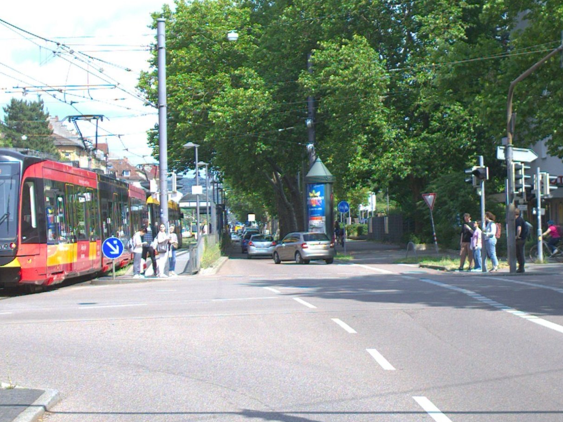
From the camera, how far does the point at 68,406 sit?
521 inches

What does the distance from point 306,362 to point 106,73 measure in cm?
3270

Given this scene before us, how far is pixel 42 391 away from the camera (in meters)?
14.0

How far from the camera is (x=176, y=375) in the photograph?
16.4 meters

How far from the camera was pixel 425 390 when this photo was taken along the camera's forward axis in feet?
49.1

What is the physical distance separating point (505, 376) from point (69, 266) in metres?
24.3

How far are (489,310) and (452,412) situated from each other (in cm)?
1534

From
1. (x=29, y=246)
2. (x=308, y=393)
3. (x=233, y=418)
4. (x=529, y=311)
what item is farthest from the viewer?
(x=29, y=246)

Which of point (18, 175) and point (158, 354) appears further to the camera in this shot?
point (18, 175)

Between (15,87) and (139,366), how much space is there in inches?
1296

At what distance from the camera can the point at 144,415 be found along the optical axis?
12625 mm

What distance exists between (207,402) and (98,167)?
38.6m

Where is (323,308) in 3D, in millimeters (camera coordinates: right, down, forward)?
(750, 1753, 28749)

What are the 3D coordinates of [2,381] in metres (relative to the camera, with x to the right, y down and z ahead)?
(-2.77, 1.69, 15.74)

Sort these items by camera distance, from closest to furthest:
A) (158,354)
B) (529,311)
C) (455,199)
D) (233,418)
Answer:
(233,418) < (158,354) < (529,311) < (455,199)

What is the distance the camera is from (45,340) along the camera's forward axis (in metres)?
21.6

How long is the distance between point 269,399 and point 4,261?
2259 cm

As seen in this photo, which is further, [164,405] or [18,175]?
[18,175]

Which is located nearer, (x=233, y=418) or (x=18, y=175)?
(x=233, y=418)

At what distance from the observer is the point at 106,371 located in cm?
1709

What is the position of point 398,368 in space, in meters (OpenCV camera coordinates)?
(1.27, 1.70, 17.27)

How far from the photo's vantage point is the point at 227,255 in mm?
58015

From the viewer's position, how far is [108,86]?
49.7 m
